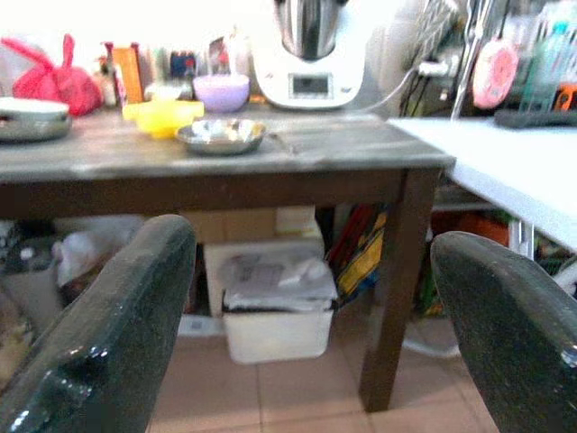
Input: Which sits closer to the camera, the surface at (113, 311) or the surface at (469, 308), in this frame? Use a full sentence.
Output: Of the surface at (113, 311) and the surface at (469, 308), the lower depth value goes to the surface at (113, 311).
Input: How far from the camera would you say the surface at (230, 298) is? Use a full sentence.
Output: The surface at (230, 298) sits 96.8 cm from the camera.
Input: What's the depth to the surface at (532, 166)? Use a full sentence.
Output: From the lens, the surface at (532, 166) is about 57.6 cm away.
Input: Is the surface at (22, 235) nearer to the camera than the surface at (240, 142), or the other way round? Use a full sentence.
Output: Depth-wise, of the surface at (240, 142) and the surface at (22, 235), the nearer is the surface at (240, 142).
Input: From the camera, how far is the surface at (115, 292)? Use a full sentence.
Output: Relative to the camera, the surface at (115, 292) sits at a depth of 6.5 cm.
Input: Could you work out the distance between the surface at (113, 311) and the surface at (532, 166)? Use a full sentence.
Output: As the crow flies, the surface at (113, 311) to the surface at (532, 166) is 66.5 cm.
